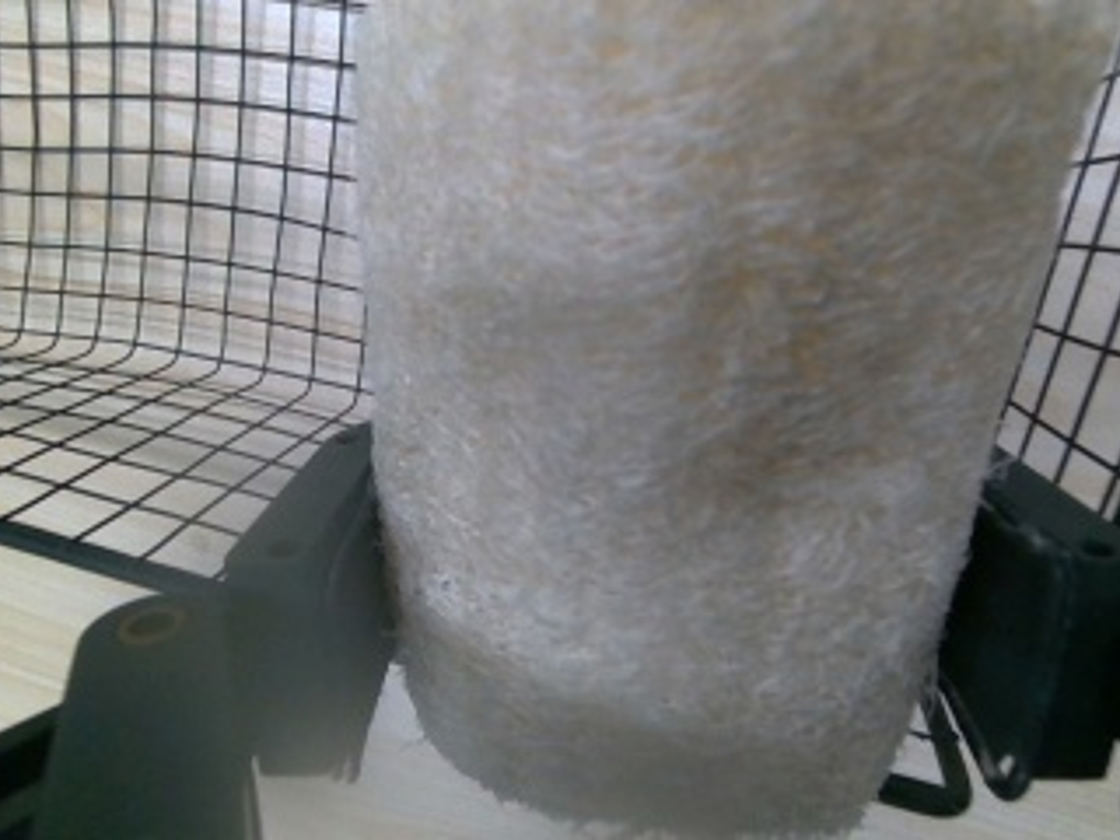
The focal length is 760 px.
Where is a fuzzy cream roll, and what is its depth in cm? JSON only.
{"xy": [698, 404], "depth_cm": 5.5}
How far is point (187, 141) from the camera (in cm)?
19.0
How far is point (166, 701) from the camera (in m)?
0.056
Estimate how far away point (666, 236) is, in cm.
5.0
